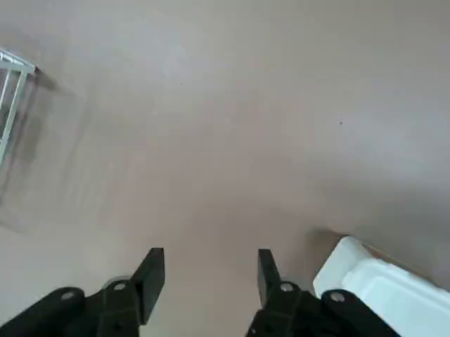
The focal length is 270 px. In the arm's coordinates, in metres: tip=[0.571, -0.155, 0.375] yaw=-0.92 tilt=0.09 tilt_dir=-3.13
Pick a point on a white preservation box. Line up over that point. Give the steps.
White preservation box: at (410, 303)
Spot straight below the gripper: (235, 160)
Offset right in the picture ≈ 0.276 m
Offset up in the picture ≈ -0.205 m
Picture right, in the arm's axes = (cos(yaw), sin(yaw)) = (cos(-0.92), sin(-0.92)) = (0.606, -0.796)
Picture up, in the arm's axes = (-sin(yaw), cos(yaw)) = (0.796, 0.606)
Move = offset right × picture right + offset up × picture up = 0.276 × (0.606, -0.796) + (-0.205) × (0.796, 0.606) = (0.004, -0.344) m
New position = tip + move = (0.571, -0.155) + (0.004, -0.344) = (0.575, -0.499) m
Length of the move = √(0.004² + (-0.344)²) = 0.344 m
Already lined up (within 0.02 m)? 0.344 ≥ 0.02, so no
